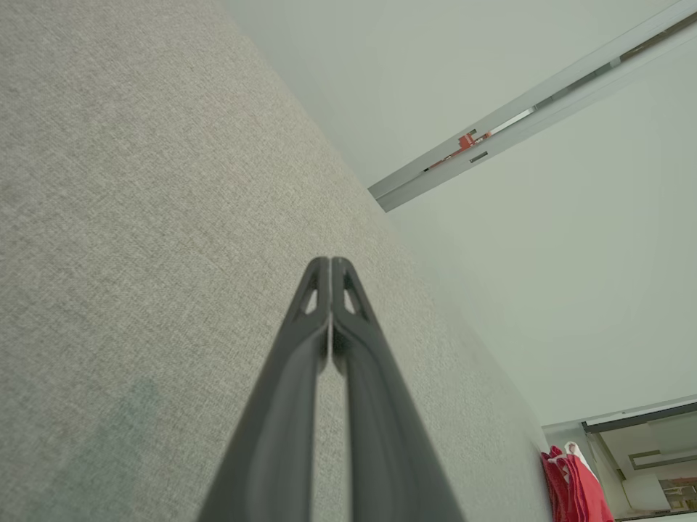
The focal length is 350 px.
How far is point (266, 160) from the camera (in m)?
0.281
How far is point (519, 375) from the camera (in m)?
1.051
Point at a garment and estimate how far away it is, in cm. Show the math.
Position in the image: (573, 489)
Edge pixels: (548, 490), (597, 480)
Span in the image = sqrt((597 - 548)^2 + (490 - 480)^2) = 50 px
Real span: about 6.7 cm
Depth = focal length * real span / span in the image = 350 * 6.7 / 50 = 46.9 cm
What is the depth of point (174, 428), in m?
0.150
